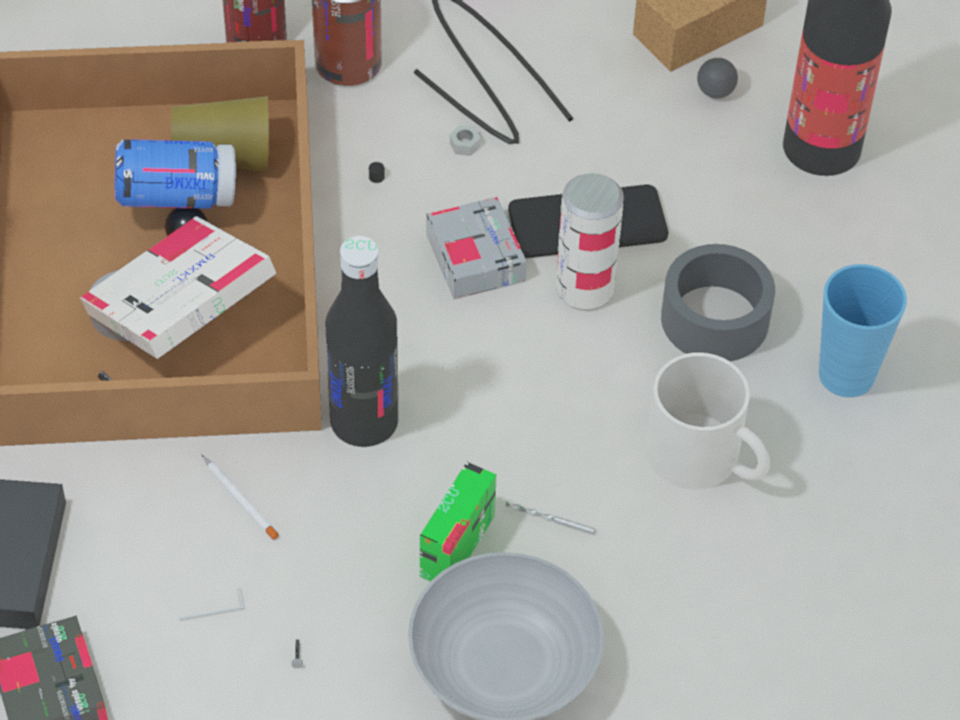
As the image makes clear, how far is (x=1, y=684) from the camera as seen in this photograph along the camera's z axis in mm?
1928

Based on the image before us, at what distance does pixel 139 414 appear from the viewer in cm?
207.7

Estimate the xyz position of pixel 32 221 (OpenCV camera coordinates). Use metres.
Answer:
(-0.414, -0.128, 2.248)

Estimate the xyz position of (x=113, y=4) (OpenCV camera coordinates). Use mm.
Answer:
(-365, -354, 2423)

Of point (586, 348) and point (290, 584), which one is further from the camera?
point (586, 348)

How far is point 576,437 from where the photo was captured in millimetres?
2117

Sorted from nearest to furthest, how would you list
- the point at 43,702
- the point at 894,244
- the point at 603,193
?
the point at 43,702, the point at 603,193, the point at 894,244

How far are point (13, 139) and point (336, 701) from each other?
68.3 centimetres

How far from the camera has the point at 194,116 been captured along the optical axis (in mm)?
2241

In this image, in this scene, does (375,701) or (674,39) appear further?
(674,39)

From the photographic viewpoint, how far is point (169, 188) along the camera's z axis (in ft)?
7.13

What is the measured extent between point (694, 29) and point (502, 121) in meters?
0.21

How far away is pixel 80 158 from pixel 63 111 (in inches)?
2.51

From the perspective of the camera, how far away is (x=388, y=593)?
6.619 ft

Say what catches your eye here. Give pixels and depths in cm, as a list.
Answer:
- pen [241,499]: 206.2 cm
- can [589,240]: 211.9 cm

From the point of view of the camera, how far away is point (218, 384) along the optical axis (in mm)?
2051

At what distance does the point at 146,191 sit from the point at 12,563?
37.4 cm

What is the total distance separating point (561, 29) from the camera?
2415 millimetres
